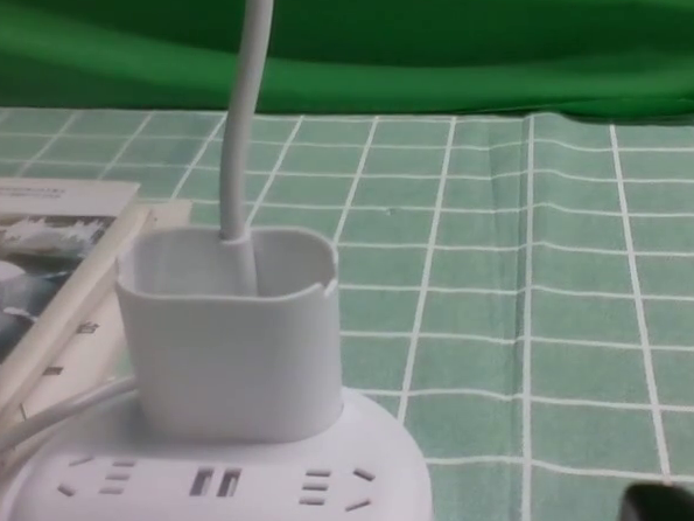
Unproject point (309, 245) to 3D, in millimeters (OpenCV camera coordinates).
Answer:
(-12, -5, 343)

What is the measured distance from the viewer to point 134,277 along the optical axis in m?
0.344

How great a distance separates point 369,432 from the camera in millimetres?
351

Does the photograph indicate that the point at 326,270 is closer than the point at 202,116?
Yes

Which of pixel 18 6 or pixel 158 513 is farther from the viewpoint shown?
pixel 18 6

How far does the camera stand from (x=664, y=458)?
378 mm

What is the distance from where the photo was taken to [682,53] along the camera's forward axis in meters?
0.648

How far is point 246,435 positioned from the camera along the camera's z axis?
0.347 metres

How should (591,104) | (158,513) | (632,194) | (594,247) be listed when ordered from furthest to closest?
(591,104)
(632,194)
(594,247)
(158,513)

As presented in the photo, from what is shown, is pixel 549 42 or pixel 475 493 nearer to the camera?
pixel 475 493

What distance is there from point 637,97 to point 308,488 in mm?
406

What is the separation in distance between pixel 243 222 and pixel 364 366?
0.117 m

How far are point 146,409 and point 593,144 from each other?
0.352 meters

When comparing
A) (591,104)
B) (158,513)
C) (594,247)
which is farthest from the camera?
(591,104)

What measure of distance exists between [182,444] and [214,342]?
0.042m

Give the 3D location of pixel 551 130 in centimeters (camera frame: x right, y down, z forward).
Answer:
(12.2, -7.8, 63.2)

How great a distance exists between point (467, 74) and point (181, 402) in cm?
38.4

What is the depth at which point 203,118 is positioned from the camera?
2.181ft

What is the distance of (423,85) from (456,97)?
0.022 meters

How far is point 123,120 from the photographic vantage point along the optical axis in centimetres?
66.6

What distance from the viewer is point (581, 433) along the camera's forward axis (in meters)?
0.392

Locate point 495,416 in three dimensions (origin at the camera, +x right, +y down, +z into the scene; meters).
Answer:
(0.057, 0.060, 0.403)

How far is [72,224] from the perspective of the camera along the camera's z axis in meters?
0.472
